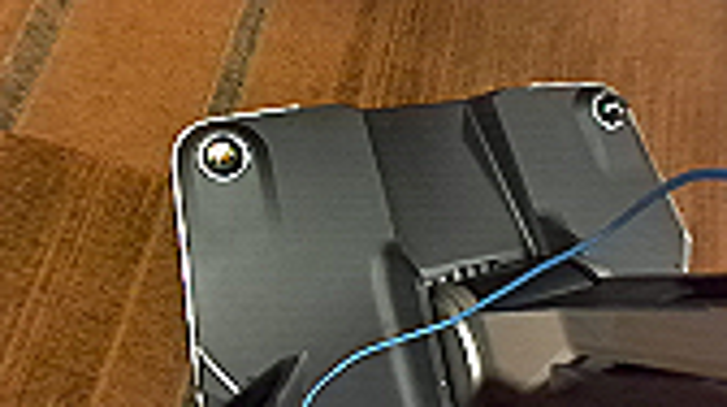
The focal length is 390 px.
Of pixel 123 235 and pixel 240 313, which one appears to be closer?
pixel 240 313

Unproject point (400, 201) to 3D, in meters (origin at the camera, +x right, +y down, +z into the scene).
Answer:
(0.045, -0.003, 0.480)

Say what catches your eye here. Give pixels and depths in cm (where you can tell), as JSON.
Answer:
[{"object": "wooden floor", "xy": [97, 270], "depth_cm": 62.7}, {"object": "thin blue cable", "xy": [517, 283]}]

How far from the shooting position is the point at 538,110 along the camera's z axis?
1.788ft

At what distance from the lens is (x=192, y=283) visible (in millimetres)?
387

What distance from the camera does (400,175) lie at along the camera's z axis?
0.49 meters

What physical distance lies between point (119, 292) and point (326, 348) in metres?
0.43

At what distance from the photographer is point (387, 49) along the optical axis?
831 millimetres

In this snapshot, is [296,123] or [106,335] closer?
[296,123]

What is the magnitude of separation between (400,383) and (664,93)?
109.1 cm

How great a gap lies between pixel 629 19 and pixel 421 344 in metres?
1.11

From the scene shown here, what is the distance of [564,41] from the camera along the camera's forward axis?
3.157ft

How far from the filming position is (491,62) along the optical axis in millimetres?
895

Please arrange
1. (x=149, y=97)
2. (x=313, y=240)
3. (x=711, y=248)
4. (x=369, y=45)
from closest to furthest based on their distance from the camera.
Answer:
(x=313, y=240) < (x=149, y=97) < (x=369, y=45) < (x=711, y=248)

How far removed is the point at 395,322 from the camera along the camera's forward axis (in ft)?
1.33

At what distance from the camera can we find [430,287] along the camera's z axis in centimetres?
42.6

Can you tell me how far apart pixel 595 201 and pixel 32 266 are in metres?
0.84

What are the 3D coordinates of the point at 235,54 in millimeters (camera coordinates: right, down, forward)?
(-242, -285, 746)
